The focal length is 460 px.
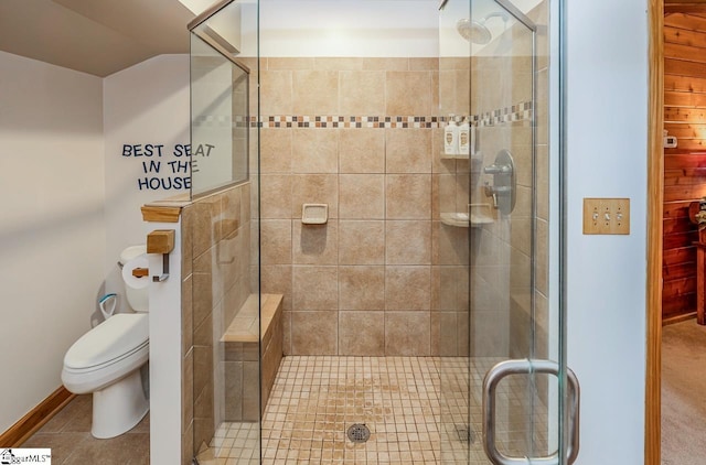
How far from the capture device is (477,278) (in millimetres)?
1780

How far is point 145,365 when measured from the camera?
255 cm

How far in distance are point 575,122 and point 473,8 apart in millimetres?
546

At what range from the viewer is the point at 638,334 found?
4.68 ft

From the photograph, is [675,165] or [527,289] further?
[675,165]

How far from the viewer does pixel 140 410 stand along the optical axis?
2.51 meters

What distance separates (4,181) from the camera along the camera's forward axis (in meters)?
2.26

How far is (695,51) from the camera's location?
3.86 metres

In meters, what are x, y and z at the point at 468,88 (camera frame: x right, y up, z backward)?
(0.45, 0.56, -1.78)

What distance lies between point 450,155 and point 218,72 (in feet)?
4.02

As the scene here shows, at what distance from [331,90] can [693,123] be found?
10.4 ft

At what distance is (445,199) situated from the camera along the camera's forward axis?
2.49 meters

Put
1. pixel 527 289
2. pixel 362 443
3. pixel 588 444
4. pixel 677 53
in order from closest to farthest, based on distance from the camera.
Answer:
pixel 527 289
pixel 588 444
pixel 362 443
pixel 677 53

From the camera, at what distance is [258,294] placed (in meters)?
1.84

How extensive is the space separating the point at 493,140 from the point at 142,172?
2527 millimetres

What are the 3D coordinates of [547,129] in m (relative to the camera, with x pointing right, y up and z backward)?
(0.40, 0.21, -0.96)

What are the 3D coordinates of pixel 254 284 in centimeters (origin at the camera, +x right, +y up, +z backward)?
(-41, -22, -189)

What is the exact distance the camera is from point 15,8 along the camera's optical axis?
6.68 ft

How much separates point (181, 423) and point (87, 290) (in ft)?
5.15

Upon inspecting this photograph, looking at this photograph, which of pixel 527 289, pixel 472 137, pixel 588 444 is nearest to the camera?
pixel 527 289

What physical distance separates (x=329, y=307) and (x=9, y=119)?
7.10ft

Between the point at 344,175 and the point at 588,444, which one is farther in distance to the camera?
the point at 344,175

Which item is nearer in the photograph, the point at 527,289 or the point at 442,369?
the point at 527,289
